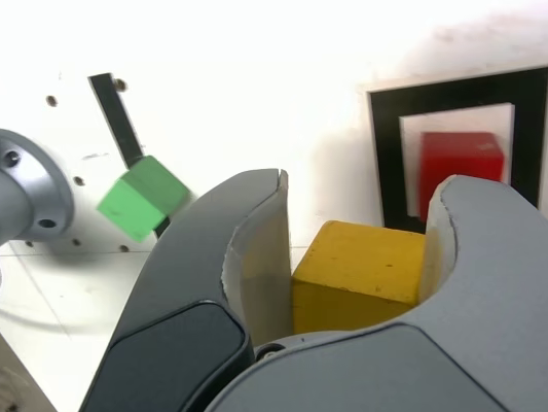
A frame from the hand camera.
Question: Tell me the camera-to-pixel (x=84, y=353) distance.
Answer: about 47.0 centimetres

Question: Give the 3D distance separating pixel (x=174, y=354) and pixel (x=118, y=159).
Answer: about 27.8 centimetres

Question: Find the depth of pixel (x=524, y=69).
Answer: about 21.3 centimetres

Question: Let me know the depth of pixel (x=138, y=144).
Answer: about 30.5 centimetres

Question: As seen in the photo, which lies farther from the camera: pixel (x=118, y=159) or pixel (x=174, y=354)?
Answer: pixel (x=118, y=159)

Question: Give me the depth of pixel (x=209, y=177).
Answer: about 30.2 centimetres

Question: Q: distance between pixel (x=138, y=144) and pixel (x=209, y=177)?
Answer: about 5.9 centimetres

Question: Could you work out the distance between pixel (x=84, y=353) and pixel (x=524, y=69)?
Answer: about 50.5 centimetres

